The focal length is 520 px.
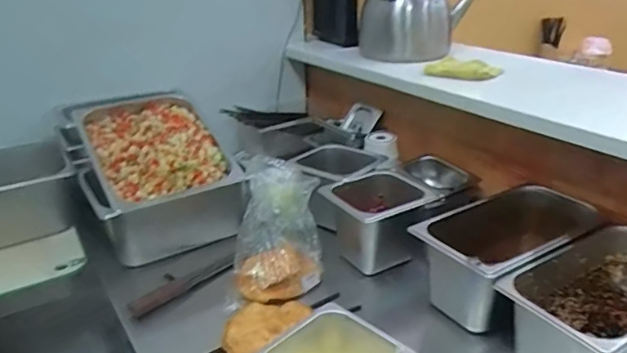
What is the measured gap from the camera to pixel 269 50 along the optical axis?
1.518 metres

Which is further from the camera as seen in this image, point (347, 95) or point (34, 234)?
point (347, 95)

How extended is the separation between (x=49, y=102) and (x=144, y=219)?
0.287 meters

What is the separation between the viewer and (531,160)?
1033 millimetres

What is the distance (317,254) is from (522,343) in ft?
1.262

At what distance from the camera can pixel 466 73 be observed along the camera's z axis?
45.69 inches

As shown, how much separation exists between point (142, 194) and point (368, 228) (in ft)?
1.458

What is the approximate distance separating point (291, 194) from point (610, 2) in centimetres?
213.9

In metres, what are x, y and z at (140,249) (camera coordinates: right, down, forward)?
(-0.346, 0.147, 1.045)

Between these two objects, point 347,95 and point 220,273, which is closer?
point 220,273

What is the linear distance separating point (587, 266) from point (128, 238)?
2.733 feet

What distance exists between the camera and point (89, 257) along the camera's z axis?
41.09 inches

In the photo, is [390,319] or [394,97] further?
[394,97]

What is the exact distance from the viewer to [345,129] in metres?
1.457

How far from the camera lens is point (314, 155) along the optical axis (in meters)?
1.205

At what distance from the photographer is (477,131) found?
3.735ft

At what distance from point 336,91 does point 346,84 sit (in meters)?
0.052

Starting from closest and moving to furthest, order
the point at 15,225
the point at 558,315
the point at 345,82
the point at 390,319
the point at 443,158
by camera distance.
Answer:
the point at 558,315
the point at 390,319
the point at 15,225
the point at 443,158
the point at 345,82

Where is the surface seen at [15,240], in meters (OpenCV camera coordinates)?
(-0.605, 0.130, 1.057)

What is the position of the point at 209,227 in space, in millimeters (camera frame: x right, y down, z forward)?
(-220, 108, 1105)

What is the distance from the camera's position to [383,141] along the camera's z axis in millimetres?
1286

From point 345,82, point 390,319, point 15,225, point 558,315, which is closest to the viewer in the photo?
point 558,315

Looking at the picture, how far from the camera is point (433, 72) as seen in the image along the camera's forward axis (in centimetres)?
119.2
